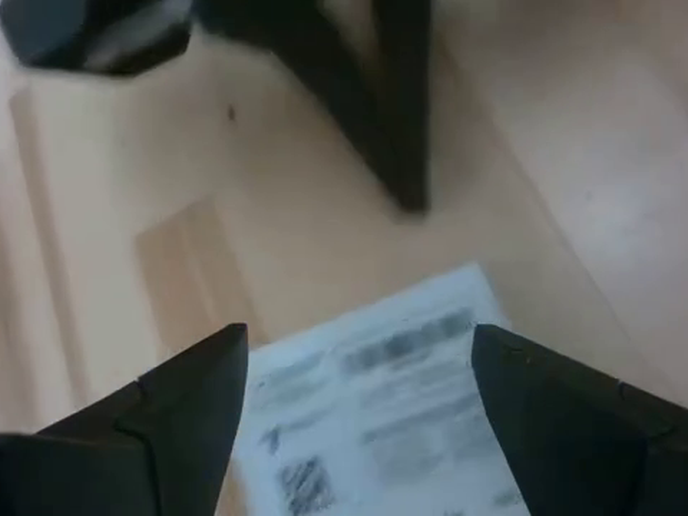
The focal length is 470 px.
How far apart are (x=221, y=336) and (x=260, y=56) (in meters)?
0.12

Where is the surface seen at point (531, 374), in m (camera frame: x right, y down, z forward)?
(0.033, 0.021, 0.084)

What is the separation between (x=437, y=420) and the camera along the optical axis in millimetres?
132

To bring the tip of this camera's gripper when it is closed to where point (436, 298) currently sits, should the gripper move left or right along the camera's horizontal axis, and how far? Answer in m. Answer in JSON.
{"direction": "right", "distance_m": 0.023}

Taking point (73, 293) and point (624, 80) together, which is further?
point (73, 293)

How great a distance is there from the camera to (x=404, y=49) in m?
0.13

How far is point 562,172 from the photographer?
136 mm

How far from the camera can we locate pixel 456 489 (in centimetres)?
12.7

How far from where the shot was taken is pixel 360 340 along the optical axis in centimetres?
14.2

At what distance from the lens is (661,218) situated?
5.02 inches

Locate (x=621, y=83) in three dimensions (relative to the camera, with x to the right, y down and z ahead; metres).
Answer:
(0.080, -0.050, 0.137)

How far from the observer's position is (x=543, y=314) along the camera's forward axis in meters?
0.13

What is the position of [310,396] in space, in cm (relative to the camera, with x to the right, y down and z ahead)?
(-1.1, 4.3, 14.3)

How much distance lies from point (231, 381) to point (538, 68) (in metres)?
0.13

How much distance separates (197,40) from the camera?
0.603 ft

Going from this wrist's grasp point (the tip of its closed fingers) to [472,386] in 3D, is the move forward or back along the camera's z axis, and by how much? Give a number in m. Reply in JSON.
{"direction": "forward", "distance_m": 0.022}

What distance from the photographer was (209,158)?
0.17m

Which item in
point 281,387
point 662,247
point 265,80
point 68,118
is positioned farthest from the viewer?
point 68,118

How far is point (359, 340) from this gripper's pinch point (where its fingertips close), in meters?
0.03

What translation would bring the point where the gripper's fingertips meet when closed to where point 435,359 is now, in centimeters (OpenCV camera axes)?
(2.2, 1.0, 2.6)

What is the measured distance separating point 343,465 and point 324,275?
0.06m

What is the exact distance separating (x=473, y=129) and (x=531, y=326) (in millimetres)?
62

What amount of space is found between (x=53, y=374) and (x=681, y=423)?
192mm

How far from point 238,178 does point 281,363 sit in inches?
2.66

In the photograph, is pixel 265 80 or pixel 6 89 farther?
pixel 6 89

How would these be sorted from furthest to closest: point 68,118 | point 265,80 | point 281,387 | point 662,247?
1. point 68,118
2. point 265,80
3. point 281,387
4. point 662,247

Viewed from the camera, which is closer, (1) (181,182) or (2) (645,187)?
(2) (645,187)
